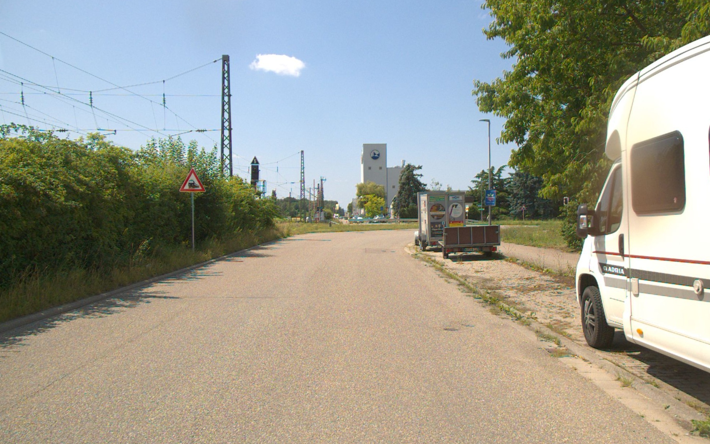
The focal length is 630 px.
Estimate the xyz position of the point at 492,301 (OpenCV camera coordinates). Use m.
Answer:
(2.48, 1.37, 11.29)

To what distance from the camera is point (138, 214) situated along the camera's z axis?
637 inches

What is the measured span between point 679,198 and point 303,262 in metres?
15.8

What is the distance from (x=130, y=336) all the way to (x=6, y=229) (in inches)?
135

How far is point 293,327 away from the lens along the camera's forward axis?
842 cm

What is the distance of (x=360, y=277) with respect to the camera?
1540 cm

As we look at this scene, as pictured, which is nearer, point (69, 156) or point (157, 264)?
point (69, 156)

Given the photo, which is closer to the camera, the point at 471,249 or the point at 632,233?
the point at 632,233

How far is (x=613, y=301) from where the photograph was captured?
22.4 ft

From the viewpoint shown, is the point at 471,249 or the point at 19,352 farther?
the point at 471,249

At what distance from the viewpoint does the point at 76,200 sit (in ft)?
41.2

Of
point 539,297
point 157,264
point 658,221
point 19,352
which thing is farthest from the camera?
point 157,264

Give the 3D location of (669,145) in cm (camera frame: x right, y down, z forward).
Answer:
(274, -63, 541)

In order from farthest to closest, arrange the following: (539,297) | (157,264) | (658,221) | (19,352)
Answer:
(157,264), (539,297), (19,352), (658,221)

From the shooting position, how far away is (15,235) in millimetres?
10303

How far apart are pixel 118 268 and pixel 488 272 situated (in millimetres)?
9096

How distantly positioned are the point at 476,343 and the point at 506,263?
11.3 meters

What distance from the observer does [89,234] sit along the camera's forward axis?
1270cm

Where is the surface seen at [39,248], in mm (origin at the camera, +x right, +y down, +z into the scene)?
(-5384, 423, 10830)

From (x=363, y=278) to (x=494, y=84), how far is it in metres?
5.28

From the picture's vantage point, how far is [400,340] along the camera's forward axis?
7674mm

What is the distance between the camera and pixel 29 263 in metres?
10.9

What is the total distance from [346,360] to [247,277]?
348 inches
